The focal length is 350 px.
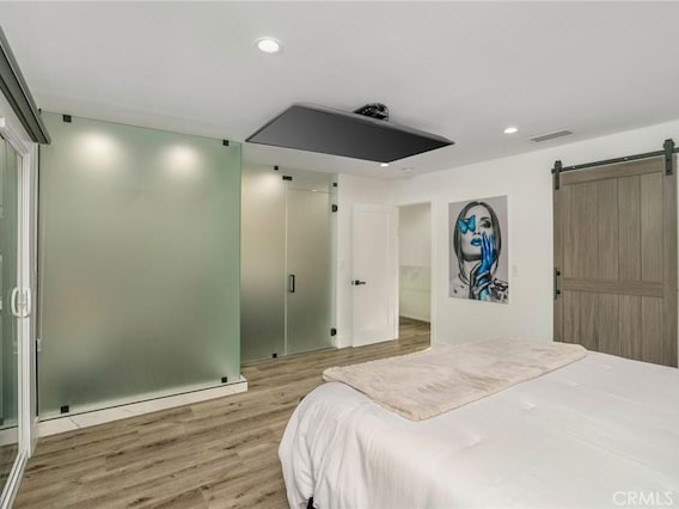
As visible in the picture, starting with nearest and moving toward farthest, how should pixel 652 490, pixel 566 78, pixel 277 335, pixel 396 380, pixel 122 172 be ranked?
pixel 652 490
pixel 396 380
pixel 566 78
pixel 122 172
pixel 277 335

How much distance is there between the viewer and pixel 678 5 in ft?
5.26

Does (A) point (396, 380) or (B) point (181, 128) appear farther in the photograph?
(B) point (181, 128)

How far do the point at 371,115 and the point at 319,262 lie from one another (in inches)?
105

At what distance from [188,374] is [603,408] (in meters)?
3.21

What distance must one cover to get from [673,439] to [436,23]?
2038 millimetres

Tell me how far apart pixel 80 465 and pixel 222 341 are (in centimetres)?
144

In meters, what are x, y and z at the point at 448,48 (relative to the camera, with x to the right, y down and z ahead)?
(0.60, -1.14, 1.94)

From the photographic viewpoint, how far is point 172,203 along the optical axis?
3.27 m

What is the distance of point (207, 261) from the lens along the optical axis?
345 cm

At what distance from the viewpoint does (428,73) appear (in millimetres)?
2221

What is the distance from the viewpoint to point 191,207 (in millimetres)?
3362

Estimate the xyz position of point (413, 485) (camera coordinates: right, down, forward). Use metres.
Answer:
(0.25, 0.78, 1.19)

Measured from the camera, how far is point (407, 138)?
295 centimetres

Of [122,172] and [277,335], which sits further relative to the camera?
[277,335]

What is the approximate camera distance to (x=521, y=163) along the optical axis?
4.02 m

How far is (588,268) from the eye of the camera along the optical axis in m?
3.48

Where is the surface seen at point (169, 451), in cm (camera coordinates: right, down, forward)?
(-121, 139, 248)

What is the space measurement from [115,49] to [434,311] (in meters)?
4.40

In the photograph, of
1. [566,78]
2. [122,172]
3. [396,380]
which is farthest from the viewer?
[122,172]

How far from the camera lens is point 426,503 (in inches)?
44.7

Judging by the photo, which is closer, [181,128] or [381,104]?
[381,104]

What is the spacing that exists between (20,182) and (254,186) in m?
2.38
